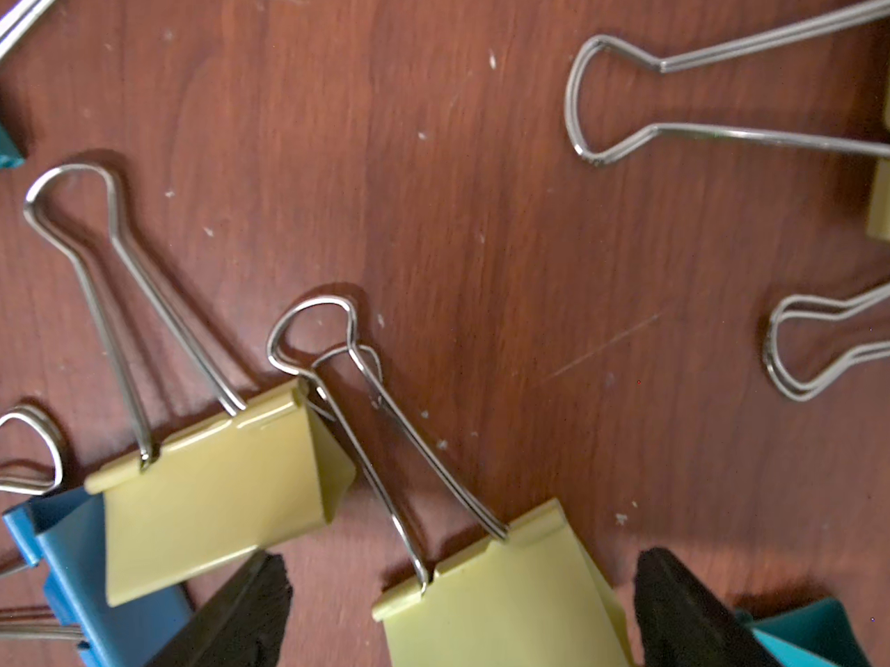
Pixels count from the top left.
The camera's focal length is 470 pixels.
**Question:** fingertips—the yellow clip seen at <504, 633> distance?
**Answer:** 16 millimetres.

